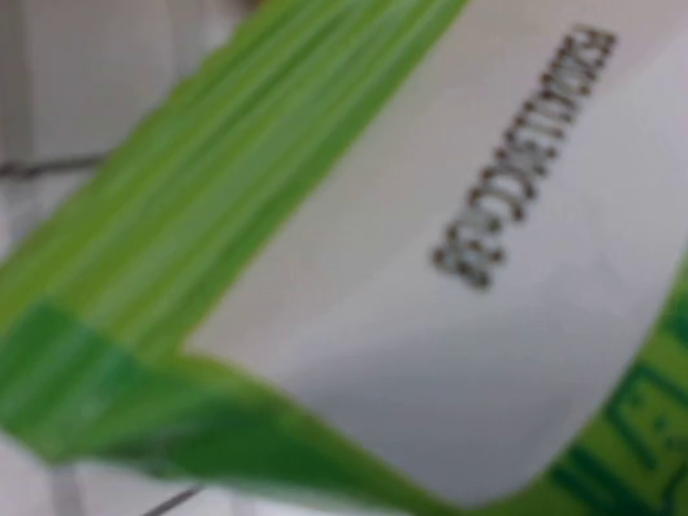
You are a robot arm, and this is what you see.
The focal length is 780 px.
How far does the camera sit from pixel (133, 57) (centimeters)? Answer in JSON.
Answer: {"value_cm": 19.2}
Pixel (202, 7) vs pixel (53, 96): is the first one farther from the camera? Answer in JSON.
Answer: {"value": true}
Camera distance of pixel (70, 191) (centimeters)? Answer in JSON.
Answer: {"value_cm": 17.6}
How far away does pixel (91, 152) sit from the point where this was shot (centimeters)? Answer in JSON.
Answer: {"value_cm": 18.2}
